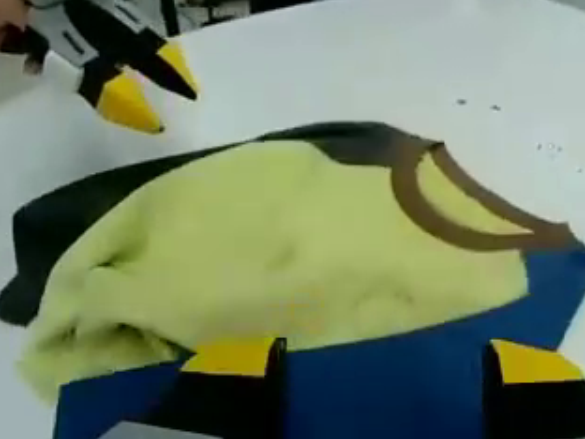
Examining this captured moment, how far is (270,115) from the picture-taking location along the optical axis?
1.216 ft

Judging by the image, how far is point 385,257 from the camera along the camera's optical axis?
0.22m

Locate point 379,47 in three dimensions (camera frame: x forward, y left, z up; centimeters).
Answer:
(47.4, -10.9, 22.3)

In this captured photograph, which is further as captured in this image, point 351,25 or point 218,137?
point 351,25

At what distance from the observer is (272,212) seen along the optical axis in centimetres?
25.7

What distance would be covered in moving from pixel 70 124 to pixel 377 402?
457 mm

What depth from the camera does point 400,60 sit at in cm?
43.7

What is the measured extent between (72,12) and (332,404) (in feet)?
1.00

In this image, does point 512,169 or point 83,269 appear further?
point 512,169

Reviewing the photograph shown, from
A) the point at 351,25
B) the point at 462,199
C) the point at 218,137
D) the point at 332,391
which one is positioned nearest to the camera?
the point at 332,391

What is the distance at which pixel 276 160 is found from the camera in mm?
270

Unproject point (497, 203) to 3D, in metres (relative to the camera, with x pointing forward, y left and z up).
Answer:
(0.244, -0.138, 0.008)

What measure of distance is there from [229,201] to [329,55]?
305 mm

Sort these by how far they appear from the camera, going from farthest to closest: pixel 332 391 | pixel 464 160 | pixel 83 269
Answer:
pixel 464 160, pixel 83 269, pixel 332 391

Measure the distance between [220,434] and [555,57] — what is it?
1.858ft

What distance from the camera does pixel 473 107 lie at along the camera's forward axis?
0.34 meters

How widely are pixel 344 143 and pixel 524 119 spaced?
17.7 centimetres

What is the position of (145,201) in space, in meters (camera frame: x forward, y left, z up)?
(0.225, 0.088, 0.008)

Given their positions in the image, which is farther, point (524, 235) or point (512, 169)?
point (512, 169)

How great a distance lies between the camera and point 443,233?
23.0 centimetres

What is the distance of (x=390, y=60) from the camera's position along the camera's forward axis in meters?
0.44

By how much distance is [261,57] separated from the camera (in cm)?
49.2

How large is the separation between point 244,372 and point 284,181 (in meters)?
0.18
